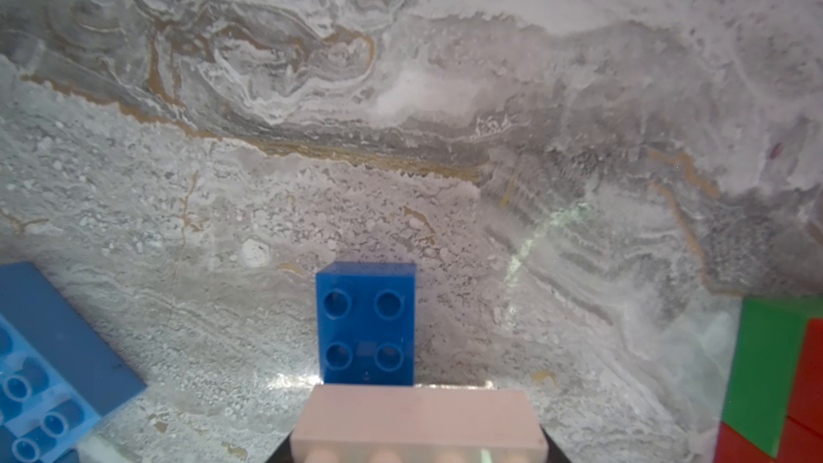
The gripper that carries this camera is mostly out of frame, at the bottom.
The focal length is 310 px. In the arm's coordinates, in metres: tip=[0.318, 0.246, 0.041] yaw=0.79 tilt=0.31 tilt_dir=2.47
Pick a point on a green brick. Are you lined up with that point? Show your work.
Green brick: at (771, 320)
Where the gripper would land: (415, 441)
Gap right in the picture ≈ 0.122 m
Gap up in the picture ≈ 0.032 m
Picture right, in the arm's axes = (cos(yaw), sin(yaw)) = (cos(0.79), sin(0.79)) = (0.704, 0.710)
Picture up, in the arm's axes = (-sin(yaw), cos(yaw)) = (-0.710, 0.704)
Move = gap right · picture right + gap up · picture up = 0.122 · (0.704, 0.710) + 0.032 · (-0.710, 0.704) = (0.063, 0.109) m
New position = tip + move = (0.318, 0.246) + (0.063, 0.109) = (0.381, 0.355) m
Distance to move = √(0.063² + 0.109²) = 0.126 m
Lined up (within 0.02 m)? 0.126 ≥ 0.02, so no
